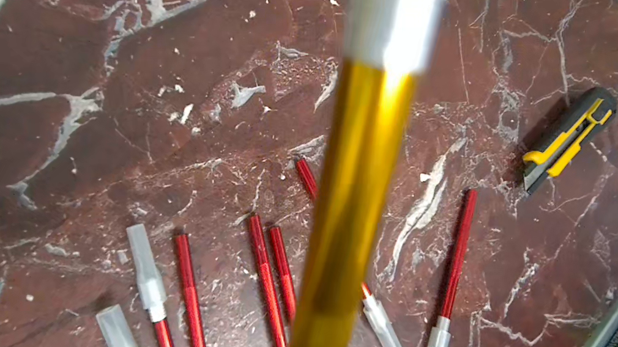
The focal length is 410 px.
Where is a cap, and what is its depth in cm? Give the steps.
Position in the image: (152, 290)
Edge pixels: (134, 225), (160, 321)
Span in the image = √((160 - 134)² + (321 - 225)²) = 99 px
Physical span ≈ 4.8 cm
Distance = focal length × physical span / span in the image = 410 × 4.8 / 99 = 19.9 cm
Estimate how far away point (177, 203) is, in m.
0.233
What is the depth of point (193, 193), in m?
0.237
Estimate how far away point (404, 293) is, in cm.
28.8
